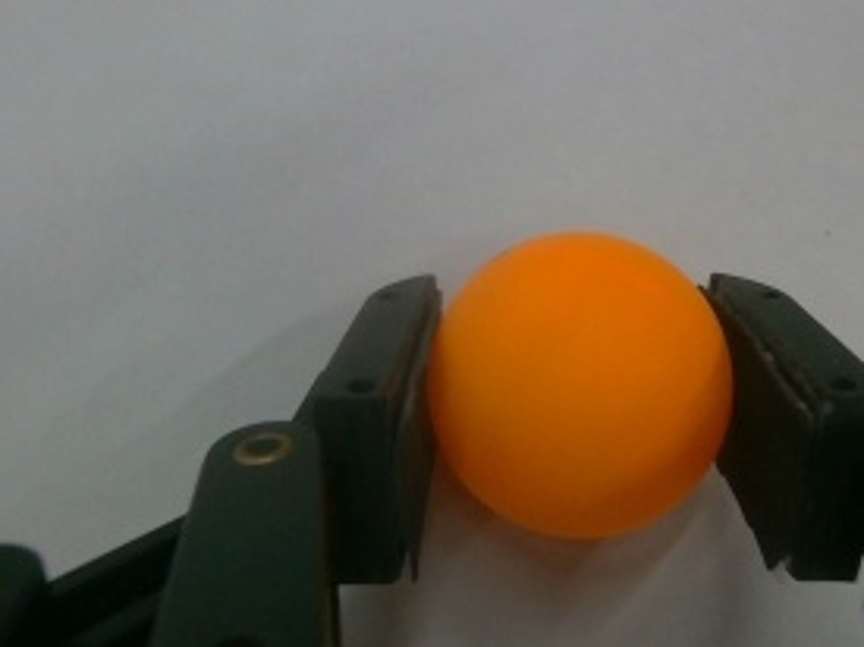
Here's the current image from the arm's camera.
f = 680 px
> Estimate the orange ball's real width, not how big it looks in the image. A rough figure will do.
34 mm
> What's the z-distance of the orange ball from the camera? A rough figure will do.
68 mm
